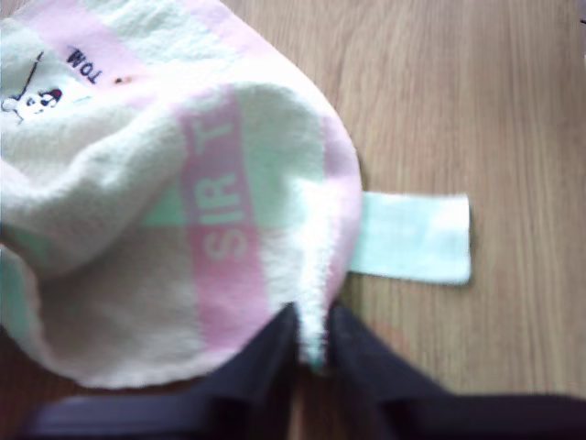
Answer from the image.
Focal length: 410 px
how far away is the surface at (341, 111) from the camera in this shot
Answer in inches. 6.2 in or so.
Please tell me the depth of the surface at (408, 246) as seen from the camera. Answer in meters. 0.140 m.
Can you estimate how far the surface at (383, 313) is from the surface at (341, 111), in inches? 3.0 in or so.
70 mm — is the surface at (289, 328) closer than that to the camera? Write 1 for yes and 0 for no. 0
